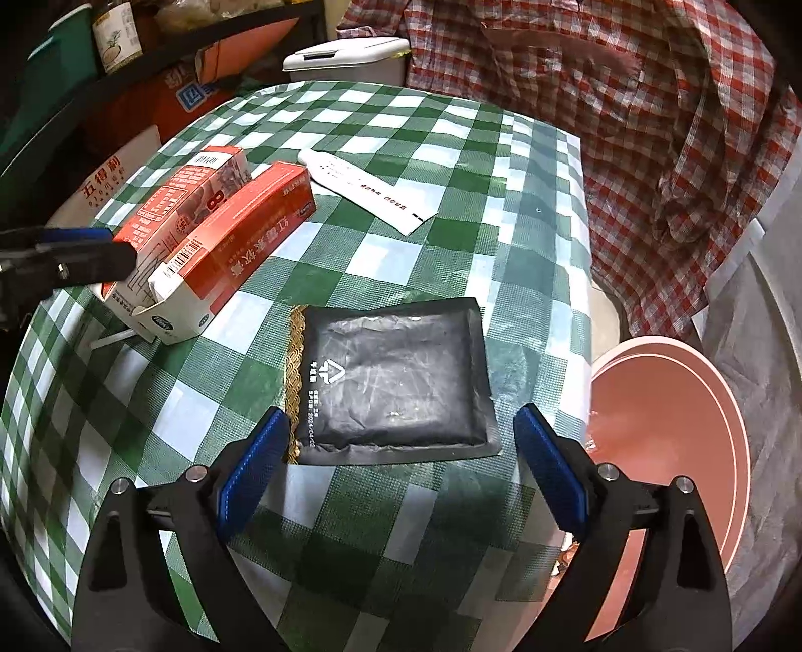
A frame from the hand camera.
will need to grip the flat crinkled black pouch, how wide is it
I need it in meters. Number only.
0.078
